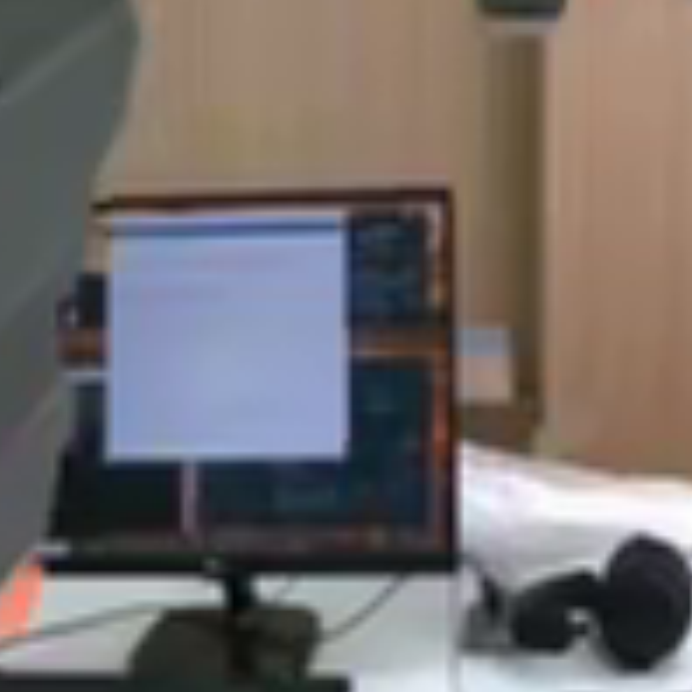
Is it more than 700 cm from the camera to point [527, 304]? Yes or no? no
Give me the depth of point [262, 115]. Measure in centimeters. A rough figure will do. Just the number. 272
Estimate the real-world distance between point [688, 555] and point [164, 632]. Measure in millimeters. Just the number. 624
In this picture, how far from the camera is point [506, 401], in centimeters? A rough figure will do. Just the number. 257
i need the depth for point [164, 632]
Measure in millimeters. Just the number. 1153
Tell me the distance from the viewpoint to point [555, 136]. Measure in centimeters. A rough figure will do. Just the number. 250
